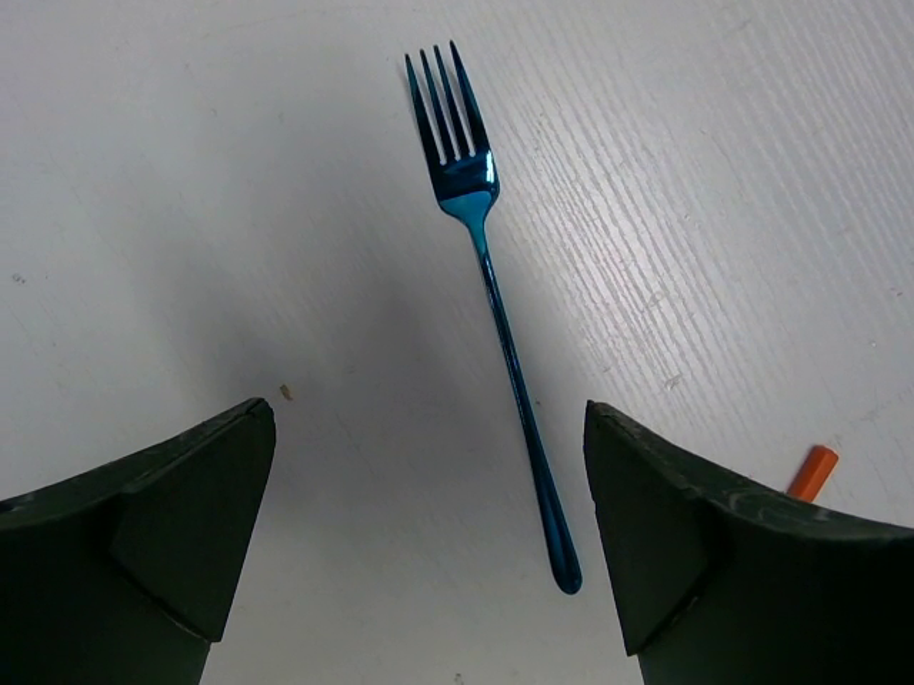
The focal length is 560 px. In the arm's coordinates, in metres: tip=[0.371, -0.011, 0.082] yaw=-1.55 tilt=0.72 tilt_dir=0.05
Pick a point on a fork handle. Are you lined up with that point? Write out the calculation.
Fork handle: at (563, 557)
Where the gripper would land if lowered straight down: (439, 360)
Offset right in the image ≈ 0.051 m
Offset up in the image ≈ -0.083 m
Image right, in the arm's axes = (cos(yaw), sin(yaw)) = (cos(-1.55), sin(-1.55)) = (0.021, -1.000)
Image up, in the arm's axes = (-sin(yaw), cos(yaw)) = (1.000, 0.021)
Move = offset right * image right + offset up * image up = 0.051 * (0.021, -1.000) + (-0.083) * (1.000, 0.021) = (-0.082, -0.053) m
Target = tip + move = (0.371, -0.011) + (-0.082, -0.053) = (0.289, -0.064) m
Length of the move = sqrt((-0.082)^2 + (-0.053)^2) = 0.098 m
Lined up (within 0.02 m)? 0.098 >= 0.02, so no
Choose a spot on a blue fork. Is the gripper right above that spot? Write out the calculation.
Blue fork: at (464, 179)
Where the gripper would land if lowered straight down: (439, 360)
Offset right in the image ≈ 0.009 m
Offset up in the image ≈ 0.068 m
Image right, in the arm's axes = (cos(yaw), sin(yaw)) = (cos(-1.55), sin(-1.55)) = (0.021, -1.000)
Image up, in the arm's axes = (-sin(yaw), cos(yaw)) = (1.000, 0.021)
Move = offset right * image right + offset up * image up = 0.009 * (0.021, -1.000) + 0.068 * (1.000, 0.021) = (0.068, -0.008) m
Target = tip + move = (0.371, -0.011) + (0.068, -0.008) = (0.439, -0.019) m
Length of the move = sqrt(0.068^2 + (-0.008)^2) = 0.068 m
Lined up (within 0.02 m)? 0.068 >= 0.02, so no
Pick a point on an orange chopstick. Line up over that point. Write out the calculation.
Orange chopstick: at (820, 463)
Where the gripper would land if lowered straight down: (439, 360)
Offset right in the image ≈ 0.146 m
Offset up in the image ≈ -0.037 m
Image right, in the arm's axes = (cos(yaw), sin(yaw)) = (cos(-1.55), sin(-1.55)) = (0.021, -1.000)
Image up, in the arm's axes = (-sin(yaw), cos(yaw)) = (1.000, 0.021)
Move = offset right * image right + offset up * image up = 0.146 * (0.021, -1.000) + (-0.037) * (1.000, 0.021) = (-0.034, -0.147) m
Target = tip + move = (0.371, -0.011) + (-0.034, -0.147) = (0.337, -0.158) m
Length of the move = sqrt((-0.034)^2 + (-0.147)^2) = 0.151 m
Lined up already (within 0.02 m)? 0.151 >= 0.02, so no
